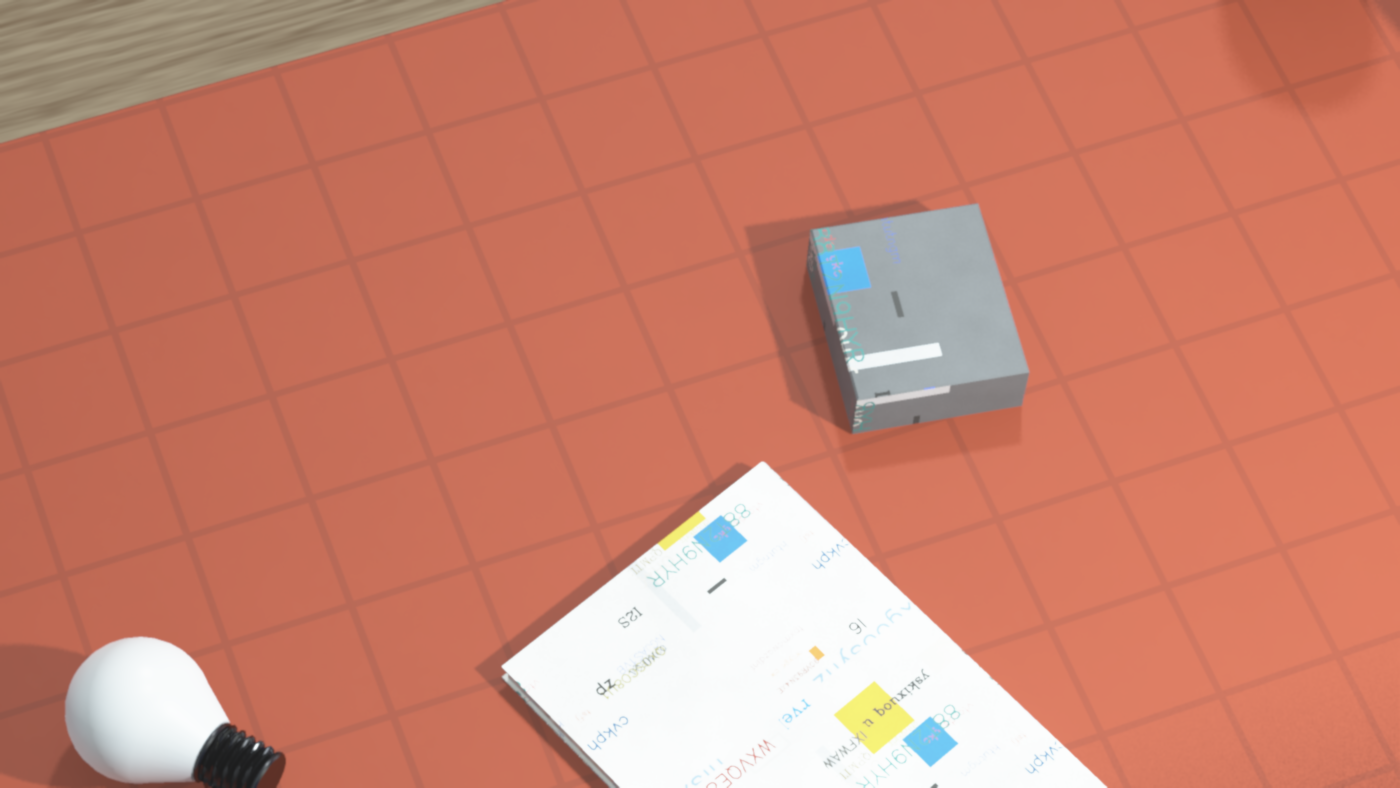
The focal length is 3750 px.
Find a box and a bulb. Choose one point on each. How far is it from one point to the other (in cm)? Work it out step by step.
Box: pixel (916, 318), depth ≈ 151.9 cm
Bulb: pixel (160, 721), depth ≈ 139.1 cm
Offset across the image ≈ 32.6 cm
Depth offset = 151.9 − 139.1 = 12.8 cm
Total distance = √(offset across the image² + depth offset²) = √(32.6² + 12.8²) = 35.0 cm
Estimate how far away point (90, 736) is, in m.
1.394
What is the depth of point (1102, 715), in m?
1.461
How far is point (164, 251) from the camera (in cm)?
155.5
